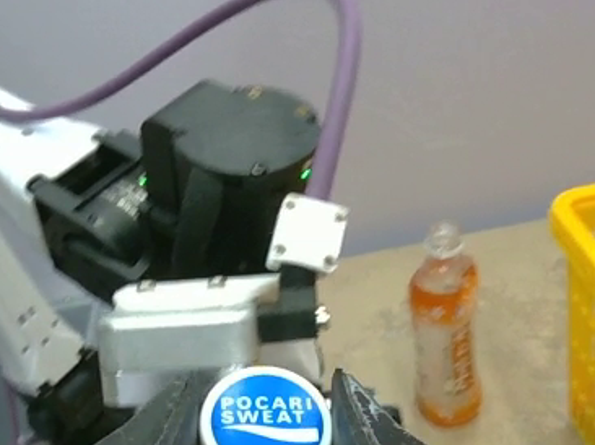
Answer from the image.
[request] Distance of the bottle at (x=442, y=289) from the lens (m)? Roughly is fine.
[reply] 0.52
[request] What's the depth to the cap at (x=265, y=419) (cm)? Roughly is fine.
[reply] 13
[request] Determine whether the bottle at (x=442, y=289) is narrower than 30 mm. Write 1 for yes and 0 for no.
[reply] 0
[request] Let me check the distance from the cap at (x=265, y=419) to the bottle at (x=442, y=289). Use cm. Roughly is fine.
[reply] 42
